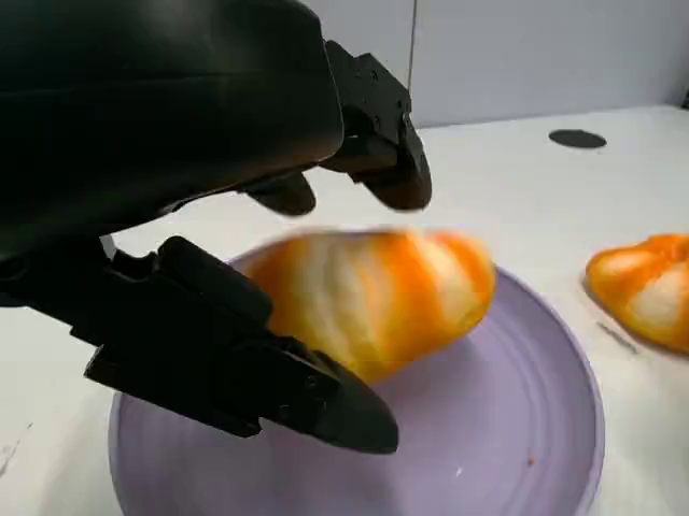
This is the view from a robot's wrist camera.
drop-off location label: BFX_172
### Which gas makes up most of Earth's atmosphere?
Nitrogen

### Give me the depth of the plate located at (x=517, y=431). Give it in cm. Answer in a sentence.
The camera is 16.6 centimeters from the plate located at (x=517, y=431).

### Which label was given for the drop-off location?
The drop-off location label is BFX_172.

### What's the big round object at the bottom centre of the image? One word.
Plate

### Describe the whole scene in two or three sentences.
A black robot gripper reaches over a round lavender plate with an orange-and-cream striped, bread-like item near its jaws. A similar item sits on the white surface at the right edge. There's a dark round spot on the surface near the back, in front of a light grey wall.

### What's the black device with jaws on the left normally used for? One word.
Gripping

